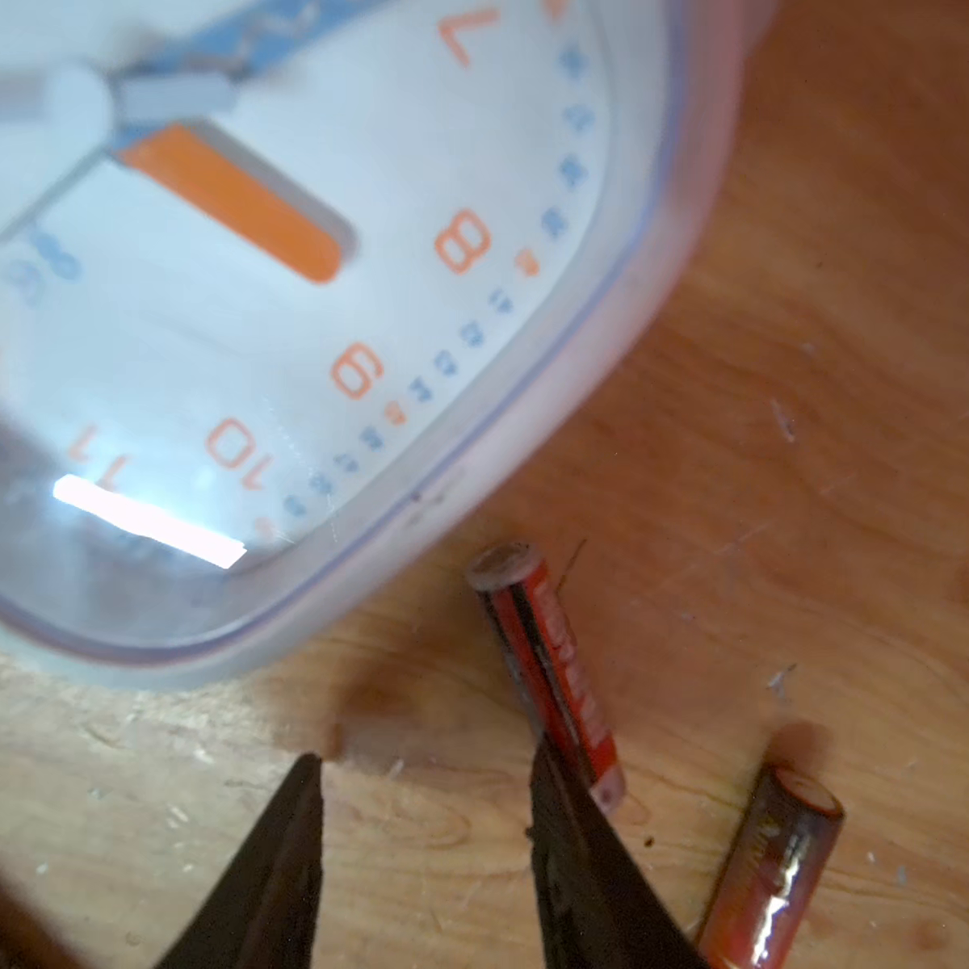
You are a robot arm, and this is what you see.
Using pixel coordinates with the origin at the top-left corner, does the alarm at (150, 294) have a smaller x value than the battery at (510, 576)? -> yes
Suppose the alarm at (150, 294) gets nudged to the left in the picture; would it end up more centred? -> no
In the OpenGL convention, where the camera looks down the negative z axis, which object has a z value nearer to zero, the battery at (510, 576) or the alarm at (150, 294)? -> the alarm
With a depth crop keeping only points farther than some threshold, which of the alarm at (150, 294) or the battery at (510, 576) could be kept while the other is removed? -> the battery
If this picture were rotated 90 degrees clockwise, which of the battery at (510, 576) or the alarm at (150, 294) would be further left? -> the battery
